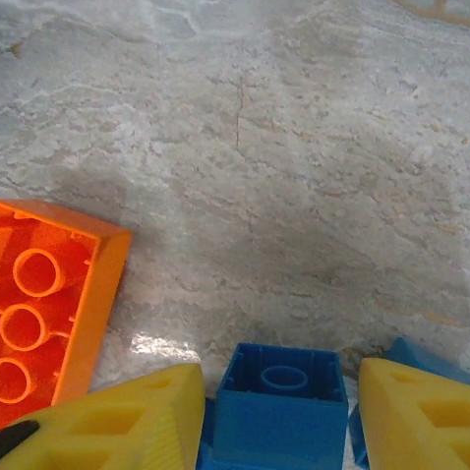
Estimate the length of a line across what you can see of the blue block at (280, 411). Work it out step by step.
Real size: about 3.0 cm
Edge pixels: (216, 405), (348, 418)
Size in the image = sqrt((348 - 216)^2 + (418 - 405)^2) = 133 px
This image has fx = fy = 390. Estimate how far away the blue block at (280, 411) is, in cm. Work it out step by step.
Distance from the camera = focal length * real size / size in the image = 390 * 3.0 / 133 = 8.8 cm
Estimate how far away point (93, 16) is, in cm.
11.6
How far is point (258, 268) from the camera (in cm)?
11.9
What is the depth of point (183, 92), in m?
0.116
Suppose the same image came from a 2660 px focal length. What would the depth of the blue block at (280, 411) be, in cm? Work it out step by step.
Distance from the camera = focal length * real size / size in the image = 2660 * 3.0 / 133 = 60.0 cm
